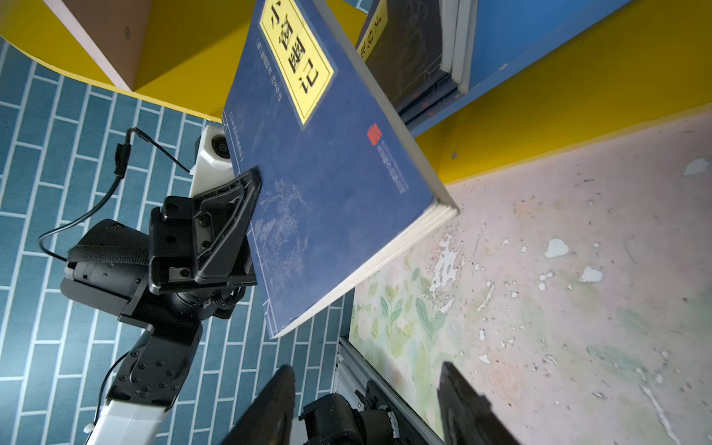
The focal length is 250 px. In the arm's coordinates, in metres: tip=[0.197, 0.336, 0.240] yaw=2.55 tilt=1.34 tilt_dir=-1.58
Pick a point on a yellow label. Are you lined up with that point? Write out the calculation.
Yellow label: at (305, 67)
Spot straight below the gripper: (659, 372)
Gap right in the picture ≈ 0.014 m, ignoring height (the point only appears left of the landing spot because of the viewpoint)
Gap up in the picture ≈ 0.136 m
Picture right, in the arm's axes = (cos(yaw), sin(yaw)) = (cos(2.55), sin(2.55)) = (-0.830, 0.558)
Picture up, in the arm's axes = (-sin(yaw), cos(yaw)) = (-0.558, -0.830)
Move = gap right * picture right + gap up * picture up = 0.014 * (-0.830, 0.558) + 0.136 * (-0.558, -0.830) = (-0.088, -0.105) m
Target = tip + move = (0.197, 0.336) + (-0.088, -0.105) = (0.109, 0.231) m
Distance to move = sqrt((-0.088)^2 + (-0.105)^2) = 0.137 m
Lined up (within 0.02 m)? 0.137 >= 0.02, so no
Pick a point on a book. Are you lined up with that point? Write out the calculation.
Book: at (354, 197)
Spot straight below the gripper: (659, 372)
Gap right in the picture ≈ 0.019 m, ignoring height (the point only appears left of the landing spot because of the viewpoint)
Gap up in the picture ≈ 0.061 m
Picture right, in the arm's axes = (cos(yaw), sin(yaw)) = (cos(2.55), sin(2.55)) = (-0.830, 0.558)
Picture up, in the arm's axes = (-sin(yaw), cos(yaw)) = (-0.558, -0.830)
Move = gap right * picture right + gap up * picture up = 0.019 * (-0.830, 0.558) + 0.061 * (-0.558, -0.830) = (-0.050, -0.040) m
Target = tip + move = (0.197, 0.336) + (-0.050, -0.040) = (0.147, 0.296) m
Distance to move = sqrt((-0.050)^2 + (-0.040)^2) = 0.064 m
Lined up (within 0.02 m)? 0.064 >= 0.02, so no
